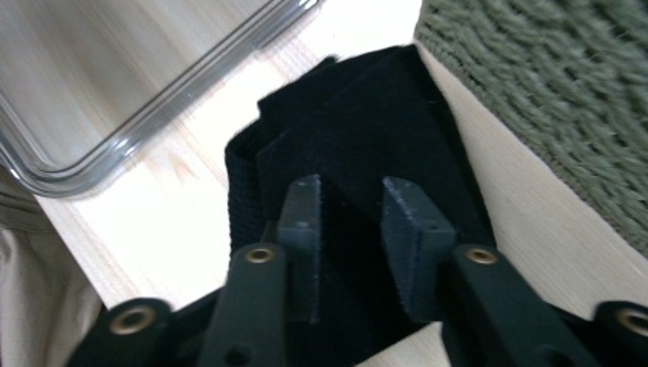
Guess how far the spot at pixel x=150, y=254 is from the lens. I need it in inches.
~6.0 in
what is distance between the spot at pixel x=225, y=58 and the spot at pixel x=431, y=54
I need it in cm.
~10.0 cm
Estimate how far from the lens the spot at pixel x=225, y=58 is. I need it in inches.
~6.4 in
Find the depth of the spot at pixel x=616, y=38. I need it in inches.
~3.3 in
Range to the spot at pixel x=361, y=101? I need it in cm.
~12.4 cm
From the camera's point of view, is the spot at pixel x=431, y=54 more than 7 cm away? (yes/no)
yes
